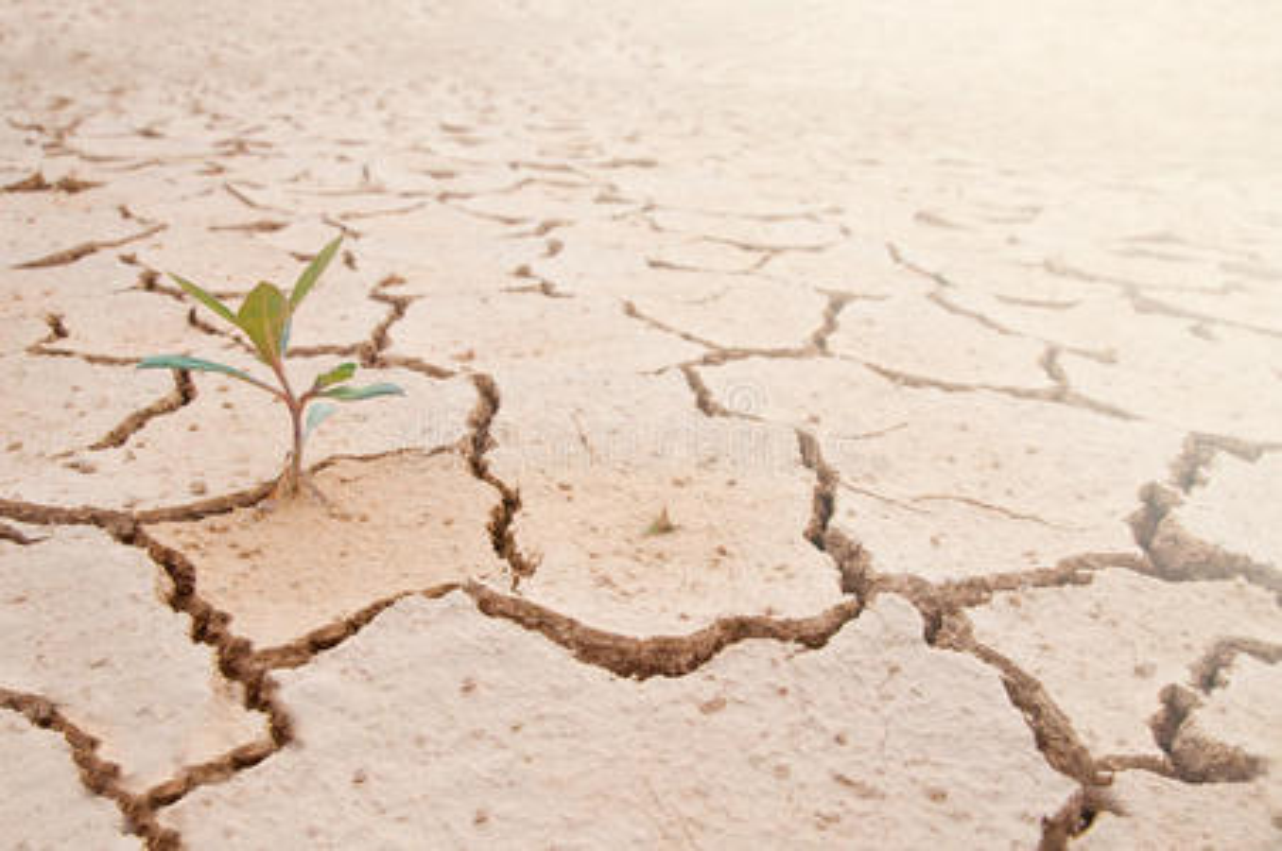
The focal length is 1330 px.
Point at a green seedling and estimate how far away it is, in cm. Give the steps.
Position in the image: (273, 350)
Endpoints: (177, 276), (321, 421)
Apparent span = √((321 − 177)² + (421 − 276)²) = 204 px
Actual span ≈ 7.9 cm
Depth = focal length × actual span / apparent span = 1330 × 7.9 / 204 = 51.5 cm
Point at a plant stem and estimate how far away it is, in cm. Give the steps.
Position in the image: (296, 432)
Endpoints: (279, 361), (296, 492)
Apparent span = √((296 − 279)² + (492 − 361)²) = 132 px
Actual span ≈ 5.3 cm
Depth = focal length × actual span / apparent span = 1330 × 5.3 / 132 = 53.4 cm
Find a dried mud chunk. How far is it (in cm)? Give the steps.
Position in the image: (341, 546)
Endpoints: (197, 582), (494, 500)
Apparent span = √((494 − 197)² + (582 − 500)²) = 308 px
Actual span ≈ 11.9 cm
Depth = focal length × actual span / apparent span = 1330 × 11.9 / 308 = 51.4 cm
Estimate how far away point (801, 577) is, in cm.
50.9
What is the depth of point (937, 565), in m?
0.518
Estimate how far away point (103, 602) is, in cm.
47.5
